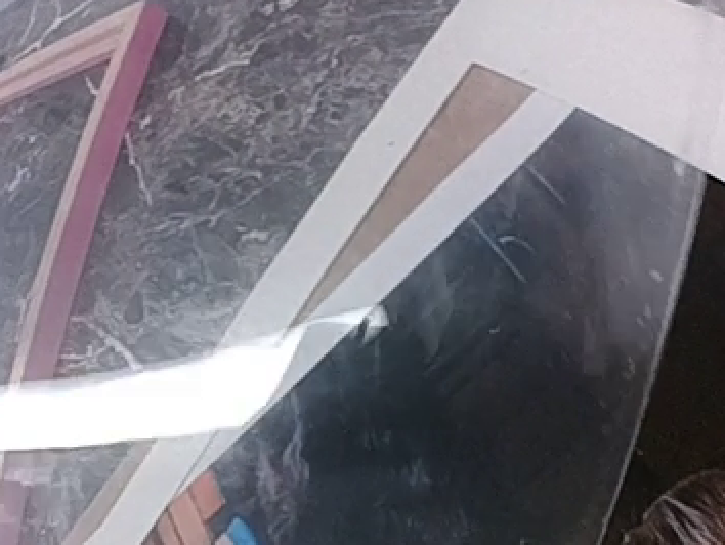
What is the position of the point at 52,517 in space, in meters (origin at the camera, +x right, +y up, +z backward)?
(-0.156, -0.122, -0.315)

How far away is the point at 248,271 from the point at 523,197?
0.122 meters

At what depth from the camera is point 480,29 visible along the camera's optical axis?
25.3 centimetres

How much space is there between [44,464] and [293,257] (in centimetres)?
18.7

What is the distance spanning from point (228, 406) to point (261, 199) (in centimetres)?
9.0

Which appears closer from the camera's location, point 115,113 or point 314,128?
point 314,128

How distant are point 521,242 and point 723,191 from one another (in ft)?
0.213

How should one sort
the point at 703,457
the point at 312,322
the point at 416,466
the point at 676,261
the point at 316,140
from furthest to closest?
the point at 316,140 → the point at 312,322 → the point at 416,466 → the point at 676,261 → the point at 703,457

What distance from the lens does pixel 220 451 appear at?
26.0 centimetres

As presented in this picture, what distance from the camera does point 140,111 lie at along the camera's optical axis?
0.388m

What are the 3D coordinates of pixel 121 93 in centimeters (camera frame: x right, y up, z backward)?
(-14.0, 10.6, -38.5)

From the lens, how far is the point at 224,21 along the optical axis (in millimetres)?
367

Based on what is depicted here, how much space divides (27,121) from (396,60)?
1.167 feet

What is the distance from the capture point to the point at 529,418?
194mm

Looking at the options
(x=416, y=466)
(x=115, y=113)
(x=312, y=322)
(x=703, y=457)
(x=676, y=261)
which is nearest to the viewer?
(x=703, y=457)

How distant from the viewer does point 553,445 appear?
18.7 cm

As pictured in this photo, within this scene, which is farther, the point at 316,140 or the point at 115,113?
the point at 115,113

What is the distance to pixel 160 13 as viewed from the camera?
15.95 inches

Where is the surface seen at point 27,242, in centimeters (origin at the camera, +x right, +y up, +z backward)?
(-22.0, 2.1, -42.6)

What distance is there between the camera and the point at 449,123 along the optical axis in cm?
24.7

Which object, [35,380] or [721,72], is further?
[35,380]

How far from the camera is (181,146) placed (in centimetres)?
35.0

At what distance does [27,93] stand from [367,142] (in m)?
0.390
